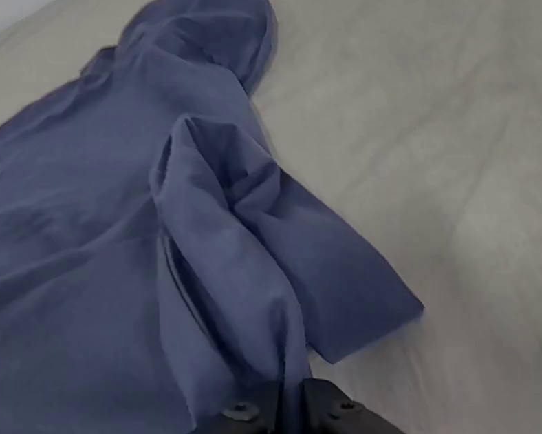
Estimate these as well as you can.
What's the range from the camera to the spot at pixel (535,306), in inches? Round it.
5 in
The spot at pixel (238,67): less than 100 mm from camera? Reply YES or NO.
NO
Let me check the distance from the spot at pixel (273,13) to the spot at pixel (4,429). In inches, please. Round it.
14 in
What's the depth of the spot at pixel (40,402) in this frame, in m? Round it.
0.17 m
